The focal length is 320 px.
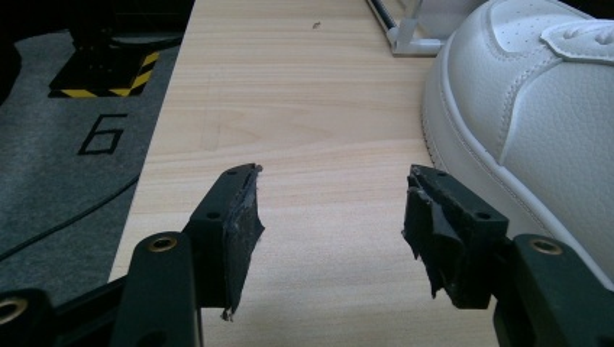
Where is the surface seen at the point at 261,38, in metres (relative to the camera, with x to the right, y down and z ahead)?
(-0.038, -0.112, 0.259)

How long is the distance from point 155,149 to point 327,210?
0.328ft

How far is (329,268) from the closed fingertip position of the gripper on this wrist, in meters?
0.036

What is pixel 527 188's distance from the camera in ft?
0.386

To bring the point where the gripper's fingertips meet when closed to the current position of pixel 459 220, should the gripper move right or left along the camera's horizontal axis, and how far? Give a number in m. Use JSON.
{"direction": "right", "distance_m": 0.027}

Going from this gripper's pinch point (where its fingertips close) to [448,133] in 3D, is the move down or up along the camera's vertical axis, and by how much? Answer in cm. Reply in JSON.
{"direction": "up", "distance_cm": 2.8}

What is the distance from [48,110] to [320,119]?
1.324 m

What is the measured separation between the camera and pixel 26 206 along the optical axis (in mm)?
859

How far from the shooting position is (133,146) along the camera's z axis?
1.015 meters

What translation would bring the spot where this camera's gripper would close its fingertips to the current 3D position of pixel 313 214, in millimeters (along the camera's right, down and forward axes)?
(-7, 12, 34)

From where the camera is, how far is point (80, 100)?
1.159 meters

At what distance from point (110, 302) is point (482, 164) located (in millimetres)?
141

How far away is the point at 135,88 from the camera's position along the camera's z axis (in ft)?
3.945

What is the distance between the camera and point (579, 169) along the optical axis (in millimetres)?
104

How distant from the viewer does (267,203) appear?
15.1cm

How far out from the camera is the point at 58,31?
144.9 cm

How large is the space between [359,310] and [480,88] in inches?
4.44

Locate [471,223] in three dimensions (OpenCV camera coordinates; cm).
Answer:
(3.7, 1.1, 7.1)

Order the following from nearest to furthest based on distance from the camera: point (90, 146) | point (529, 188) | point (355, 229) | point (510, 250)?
point (510, 250) → point (529, 188) → point (355, 229) → point (90, 146)

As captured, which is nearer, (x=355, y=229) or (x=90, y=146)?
(x=355, y=229)

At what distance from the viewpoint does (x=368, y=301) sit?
12.2 centimetres

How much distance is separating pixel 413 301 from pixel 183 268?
0.096 m

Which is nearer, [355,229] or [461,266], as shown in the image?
[461,266]

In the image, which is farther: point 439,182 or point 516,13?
point 516,13

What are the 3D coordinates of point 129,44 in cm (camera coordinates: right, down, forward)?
(-76.2, -55.8, 134.0)

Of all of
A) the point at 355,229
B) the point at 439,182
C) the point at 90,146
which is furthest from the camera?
the point at 90,146

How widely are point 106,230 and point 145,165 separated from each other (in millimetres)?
801
